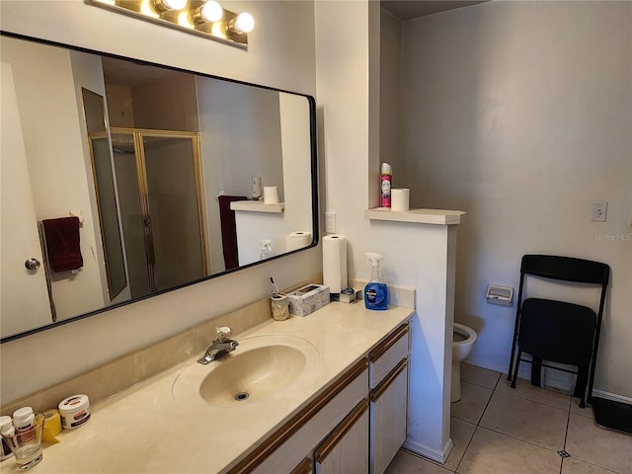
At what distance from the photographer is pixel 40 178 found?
1009 mm

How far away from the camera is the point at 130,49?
119 centimetres

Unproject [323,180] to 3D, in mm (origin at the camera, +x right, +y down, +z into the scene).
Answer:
(39, -300, 2037)

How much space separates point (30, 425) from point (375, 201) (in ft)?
5.16

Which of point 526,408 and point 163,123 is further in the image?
point 526,408

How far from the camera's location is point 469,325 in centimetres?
279

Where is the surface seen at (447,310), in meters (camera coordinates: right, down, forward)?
(0.61, 0.34, 1.79)

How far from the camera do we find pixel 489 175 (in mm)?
2566

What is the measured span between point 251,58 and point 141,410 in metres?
1.35

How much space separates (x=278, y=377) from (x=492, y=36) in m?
2.40

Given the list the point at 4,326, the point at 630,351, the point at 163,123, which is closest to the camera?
the point at 4,326

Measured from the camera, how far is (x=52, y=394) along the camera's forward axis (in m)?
1.06

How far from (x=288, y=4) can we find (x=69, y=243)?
139cm

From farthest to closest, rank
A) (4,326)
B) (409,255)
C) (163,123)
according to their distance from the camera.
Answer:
(409,255)
(163,123)
(4,326)

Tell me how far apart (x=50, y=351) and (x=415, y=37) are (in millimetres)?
2790

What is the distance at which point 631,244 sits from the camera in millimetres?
2158

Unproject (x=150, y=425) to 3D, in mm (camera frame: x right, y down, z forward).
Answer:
(-447, 508, 1041)

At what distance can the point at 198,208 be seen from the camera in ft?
4.78

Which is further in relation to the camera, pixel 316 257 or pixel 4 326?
pixel 316 257

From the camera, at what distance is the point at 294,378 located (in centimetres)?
138

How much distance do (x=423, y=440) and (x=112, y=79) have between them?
81.1 inches

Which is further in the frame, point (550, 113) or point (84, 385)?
point (550, 113)

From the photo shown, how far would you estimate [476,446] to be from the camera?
2023 millimetres
